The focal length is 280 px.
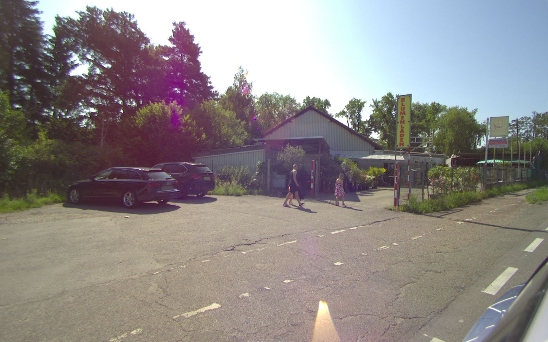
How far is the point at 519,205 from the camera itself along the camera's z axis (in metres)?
12.7

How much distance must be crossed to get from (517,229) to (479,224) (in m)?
0.95

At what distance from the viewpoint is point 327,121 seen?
32332 mm

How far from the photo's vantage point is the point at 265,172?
57.3 ft

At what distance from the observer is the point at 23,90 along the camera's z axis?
107ft

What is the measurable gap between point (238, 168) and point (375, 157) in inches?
550

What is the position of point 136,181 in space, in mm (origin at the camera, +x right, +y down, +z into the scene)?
(-4861, 495, 10319)

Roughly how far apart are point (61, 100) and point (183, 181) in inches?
854

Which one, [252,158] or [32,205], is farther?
[252,158]

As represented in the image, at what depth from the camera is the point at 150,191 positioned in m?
10.1

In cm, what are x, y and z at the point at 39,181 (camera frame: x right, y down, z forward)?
(-1011, 59, 1241)

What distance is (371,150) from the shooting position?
1227 inches

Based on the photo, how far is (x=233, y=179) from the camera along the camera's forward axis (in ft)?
56.8

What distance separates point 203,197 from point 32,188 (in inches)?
276

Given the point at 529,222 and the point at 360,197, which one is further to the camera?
the point at 360,197

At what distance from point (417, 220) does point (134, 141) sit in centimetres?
1656

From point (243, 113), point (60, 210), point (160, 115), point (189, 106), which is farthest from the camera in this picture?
point (243, 113)

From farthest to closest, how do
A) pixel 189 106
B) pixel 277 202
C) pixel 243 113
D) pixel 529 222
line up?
pixel 243 113, pixel 189 106, pixel 277 202, pixel 529 222

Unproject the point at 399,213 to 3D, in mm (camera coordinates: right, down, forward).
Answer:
(4789, 1630, 10503)

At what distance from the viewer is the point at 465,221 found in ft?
28.4

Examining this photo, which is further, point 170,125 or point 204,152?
point 204,152

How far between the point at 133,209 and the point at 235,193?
6223mm

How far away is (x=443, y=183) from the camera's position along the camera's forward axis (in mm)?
14880
